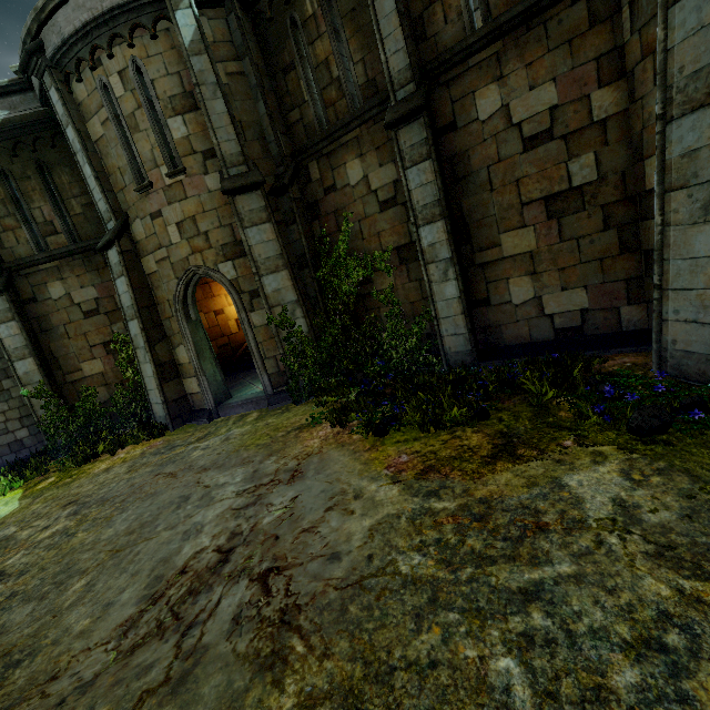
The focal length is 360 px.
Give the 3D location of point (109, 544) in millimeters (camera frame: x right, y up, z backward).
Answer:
(-3472, -2672, -5016)

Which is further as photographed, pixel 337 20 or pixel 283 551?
pixel 337 20

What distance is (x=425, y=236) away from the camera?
725cm

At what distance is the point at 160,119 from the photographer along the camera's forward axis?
27.9ft

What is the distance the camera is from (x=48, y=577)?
4.67 meters

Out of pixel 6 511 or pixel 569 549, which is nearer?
pixel 569 549

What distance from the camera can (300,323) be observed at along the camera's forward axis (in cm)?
877

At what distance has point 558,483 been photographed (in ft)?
11.7

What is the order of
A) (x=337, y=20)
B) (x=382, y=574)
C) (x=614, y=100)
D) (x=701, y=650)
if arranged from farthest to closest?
(x=337, y=20) > (x=614, y=100) > (x=382, y=574) > (x=701, y=650)

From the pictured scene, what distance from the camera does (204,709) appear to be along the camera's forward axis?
7.95ft

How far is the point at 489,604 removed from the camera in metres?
2.61

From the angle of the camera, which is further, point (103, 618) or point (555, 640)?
point (103, 618)

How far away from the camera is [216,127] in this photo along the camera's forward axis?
832 cm

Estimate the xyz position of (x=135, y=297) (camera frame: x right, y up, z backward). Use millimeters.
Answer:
(-5873, 1531, -9516)

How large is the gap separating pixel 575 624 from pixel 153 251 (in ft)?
35.7

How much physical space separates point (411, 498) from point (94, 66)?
38.2ft

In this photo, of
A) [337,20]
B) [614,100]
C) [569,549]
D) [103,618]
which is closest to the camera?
[569,549]

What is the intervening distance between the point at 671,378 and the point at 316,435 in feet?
17.6

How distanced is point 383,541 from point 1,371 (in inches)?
527

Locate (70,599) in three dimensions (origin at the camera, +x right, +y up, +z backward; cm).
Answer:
(-329, -283, -410)

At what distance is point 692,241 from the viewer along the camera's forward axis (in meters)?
4.25

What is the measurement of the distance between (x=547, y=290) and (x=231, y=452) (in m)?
6.83

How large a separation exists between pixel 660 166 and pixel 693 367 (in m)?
2.55
